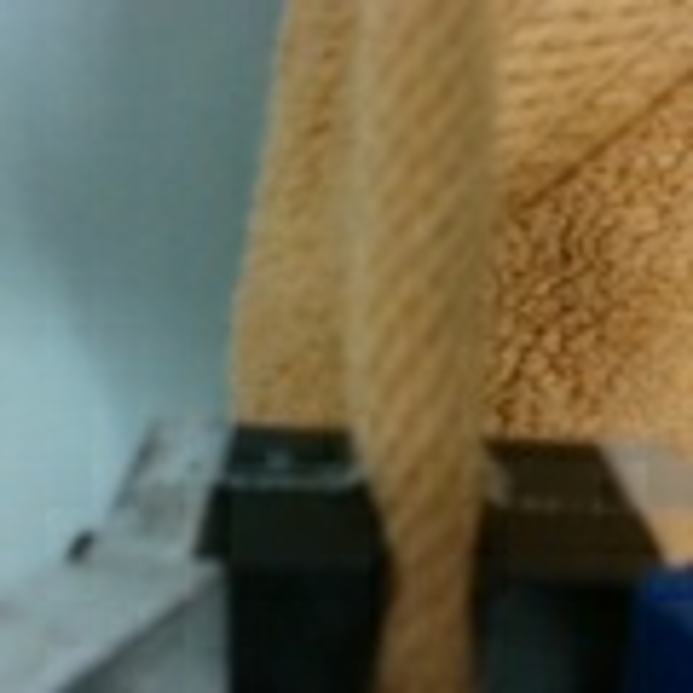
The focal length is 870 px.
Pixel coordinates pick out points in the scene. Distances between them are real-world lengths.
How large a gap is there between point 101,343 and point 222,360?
0.018 metres

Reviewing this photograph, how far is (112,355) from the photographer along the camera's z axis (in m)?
0.130

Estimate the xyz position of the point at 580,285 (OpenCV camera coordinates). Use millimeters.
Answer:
(28, -12, 120)

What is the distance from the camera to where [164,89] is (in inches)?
4.83

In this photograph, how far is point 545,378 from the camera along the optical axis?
123mm

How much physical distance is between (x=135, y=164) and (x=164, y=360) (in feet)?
0.093

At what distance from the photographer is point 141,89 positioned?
0.401ft

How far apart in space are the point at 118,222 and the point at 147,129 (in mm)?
14

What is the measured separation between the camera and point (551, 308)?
0.120m

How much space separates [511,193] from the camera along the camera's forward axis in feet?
0.381

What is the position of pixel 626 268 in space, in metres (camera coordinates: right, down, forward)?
(0.034, -0.014, 0.119)

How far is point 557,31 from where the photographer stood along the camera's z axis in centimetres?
11.3

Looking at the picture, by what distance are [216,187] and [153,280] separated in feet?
0.054

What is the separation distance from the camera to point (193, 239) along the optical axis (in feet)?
0.416

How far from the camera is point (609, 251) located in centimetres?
11.9

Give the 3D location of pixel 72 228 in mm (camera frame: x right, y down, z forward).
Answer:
(-43, -21, 126)

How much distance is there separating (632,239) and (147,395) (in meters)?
0.073
